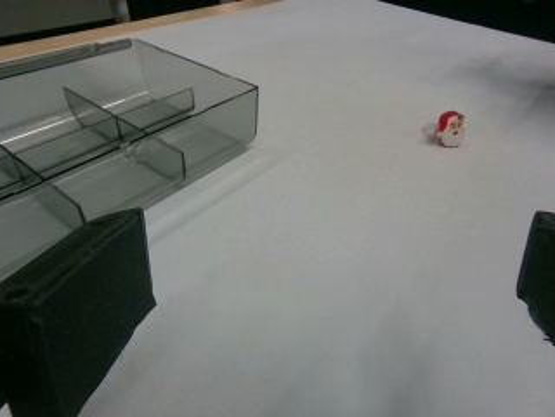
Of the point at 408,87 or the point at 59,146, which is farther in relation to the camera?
the point at 408,87

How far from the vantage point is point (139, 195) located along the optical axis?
20.1cm

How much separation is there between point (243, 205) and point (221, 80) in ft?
0.29

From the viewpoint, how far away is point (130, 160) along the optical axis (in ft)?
0.60

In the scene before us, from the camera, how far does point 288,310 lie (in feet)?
0.55

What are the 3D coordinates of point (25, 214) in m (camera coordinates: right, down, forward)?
(-0.100, 0.002, 0.154)

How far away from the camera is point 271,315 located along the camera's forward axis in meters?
0.16

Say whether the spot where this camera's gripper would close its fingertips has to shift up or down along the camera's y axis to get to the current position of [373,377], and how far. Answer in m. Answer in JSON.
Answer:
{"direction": "down", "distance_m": 0.058}

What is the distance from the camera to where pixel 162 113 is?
26.5cm

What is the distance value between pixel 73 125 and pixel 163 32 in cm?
22.4

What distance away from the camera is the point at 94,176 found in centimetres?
17.1

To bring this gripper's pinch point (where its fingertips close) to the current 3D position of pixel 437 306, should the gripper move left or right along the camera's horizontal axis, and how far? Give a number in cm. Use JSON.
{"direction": "right", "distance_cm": 5.8}

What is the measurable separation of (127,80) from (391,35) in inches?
13.66

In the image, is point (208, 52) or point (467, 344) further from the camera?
point (208, 52)

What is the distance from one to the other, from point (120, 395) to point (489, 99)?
0.38m

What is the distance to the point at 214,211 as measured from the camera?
21.3 cm

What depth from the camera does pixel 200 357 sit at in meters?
0.15

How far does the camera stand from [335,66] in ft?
1.28

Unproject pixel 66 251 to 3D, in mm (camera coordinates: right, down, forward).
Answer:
(-38, 8, 70)

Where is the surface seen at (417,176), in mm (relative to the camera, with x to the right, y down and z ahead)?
(94, -22, 248)

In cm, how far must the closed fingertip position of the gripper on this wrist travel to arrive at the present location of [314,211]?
10.4

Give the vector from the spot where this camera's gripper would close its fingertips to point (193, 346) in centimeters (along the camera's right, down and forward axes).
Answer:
(-4.9, 4.7, 3.9)

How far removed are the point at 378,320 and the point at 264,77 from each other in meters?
0.27

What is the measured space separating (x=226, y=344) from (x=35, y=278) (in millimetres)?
102

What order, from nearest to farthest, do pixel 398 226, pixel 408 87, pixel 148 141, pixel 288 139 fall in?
1. pixel 148 141
2. pixel 398 226
3. pixel 288 139
4. pixel 408 87

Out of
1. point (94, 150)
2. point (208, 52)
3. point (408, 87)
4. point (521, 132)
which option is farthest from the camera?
point (208, 52)

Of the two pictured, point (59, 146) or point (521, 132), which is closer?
point (59, 146)
